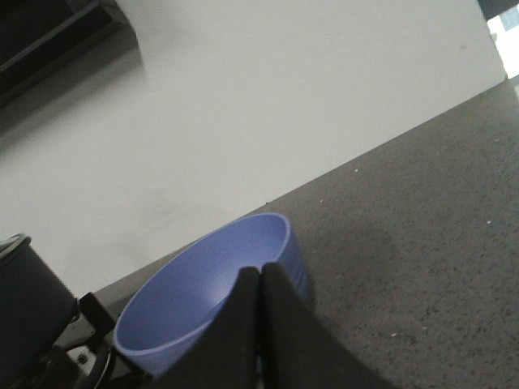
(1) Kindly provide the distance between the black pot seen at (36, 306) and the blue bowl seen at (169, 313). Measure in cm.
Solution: About 12.5 centimeters
